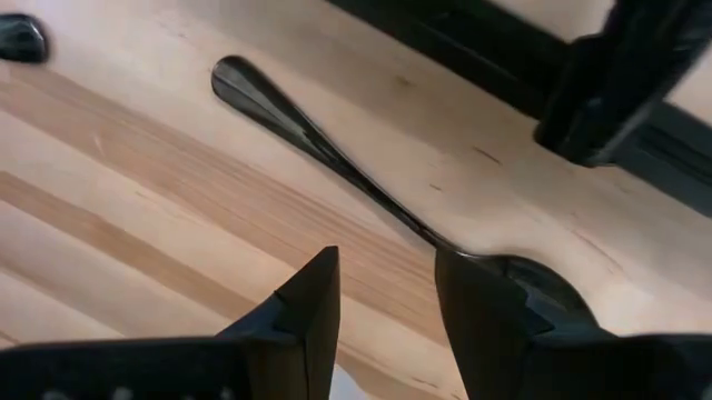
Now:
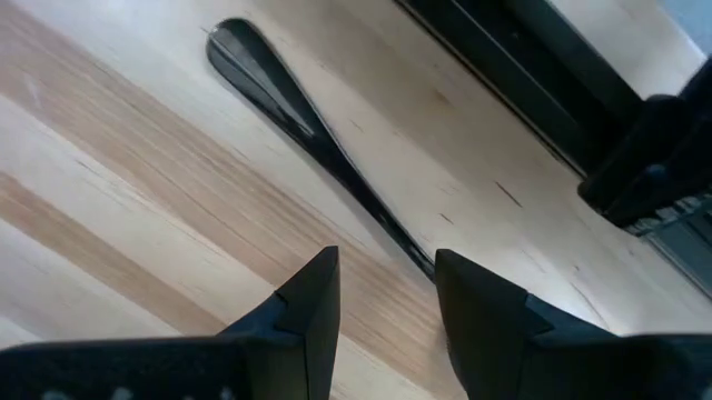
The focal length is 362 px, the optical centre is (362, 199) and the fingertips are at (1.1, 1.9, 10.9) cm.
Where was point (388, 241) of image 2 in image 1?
[389, 217]
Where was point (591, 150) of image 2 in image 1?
[540, 98]
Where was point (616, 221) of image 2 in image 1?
[572, 157]
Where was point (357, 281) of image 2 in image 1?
[369, 257]
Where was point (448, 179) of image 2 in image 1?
[430, 152]
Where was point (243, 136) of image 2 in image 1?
[253, 149]
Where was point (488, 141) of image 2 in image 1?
[457, 111]
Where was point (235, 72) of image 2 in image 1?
[237, 98]
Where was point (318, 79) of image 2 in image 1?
[302, 89]
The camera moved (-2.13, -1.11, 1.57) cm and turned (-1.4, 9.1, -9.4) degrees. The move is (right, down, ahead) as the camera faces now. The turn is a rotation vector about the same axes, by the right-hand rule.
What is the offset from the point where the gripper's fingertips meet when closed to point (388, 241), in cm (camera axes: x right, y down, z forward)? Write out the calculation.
Match in image 1: (389, 217)
Lens distortion: small
With the camera's turn undone = (389, 217) rotated by (1.4, -9.1, 9.4) degrees = (329, 208)
Parallax in x = 329 - 388 = -59 px
Pixels from centre = 329 - 362 = -33 px
Depth = (focal length × move right - pixels from centre × move ahead) / parallax = (362 × (-2.13) - (-33) × 1.57) / (-59) = (-771.06 - (-51.81)) / (-59) = -719.25 / (-59) = 12.2 cm
Right of the camera = (x - centre x) × depth / focal length = (388 - 362) × 12.2 / 362 = 0.9 cm
Down from the camera = (y - centre y) × depth / focal length = (241 - 199) × 12.2 / 362 = 1.4 cm
Offset = (right, down, depth) - fingertips = (0.9, 1.4, 12.2) - (1.1, 1.9, 10.9) = (-0.2, -0.5, 1.3) cm
Would closing now pinch that exact spot? maybe
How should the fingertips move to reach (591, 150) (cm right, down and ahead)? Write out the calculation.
Match in image 1: (540, 98)
Lens distortion: small
With the camera's turn undone = (540, 98) rotated by (1.4, -9.1, 9.4) degrees = (488, 119)
Parallax in x = 488 - 591 = -103 px
Pixels from centre = 488 - 362 = 126 px
Depth = (focal length × move right - pixels from centre × move ahead) / parallax = (362 × (-2.13) - 126 × 1.57) / (-103) = (-771.06 - 197.82) / (-103) = -968.88 / (-103) = 9.4 cm
Right of the camera = (x - centre x) × depth / focal length = (591 - 362) × 9.4 / 362 = 5.9 cm
Down from the camera = (y - centre y) × depth / focal length = (150 - 199) × 9.4 / 362 = -1.3 cm
Offset = (right, down, depth) - fingertips = (5.9, -1.3, 9.4) - (1.1, 1.9, 10.9) = (4.8, -3.2, -1.5) cm
Would closing now pinch that exact spot? no
